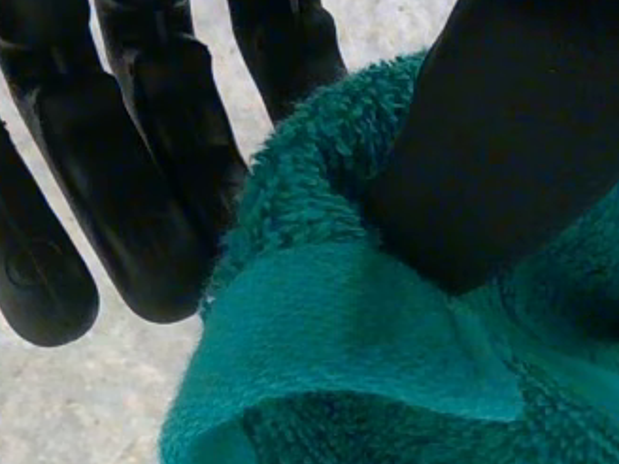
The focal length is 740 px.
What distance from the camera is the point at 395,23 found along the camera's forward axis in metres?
0.809

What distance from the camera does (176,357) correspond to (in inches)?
26.55

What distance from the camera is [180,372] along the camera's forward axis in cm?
67.2

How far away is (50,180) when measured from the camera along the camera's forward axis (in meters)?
0.655

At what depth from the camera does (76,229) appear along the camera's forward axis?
65.6cm

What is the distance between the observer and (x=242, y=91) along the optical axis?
733 mm

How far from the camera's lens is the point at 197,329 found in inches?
26.98

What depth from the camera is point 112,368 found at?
0.649m
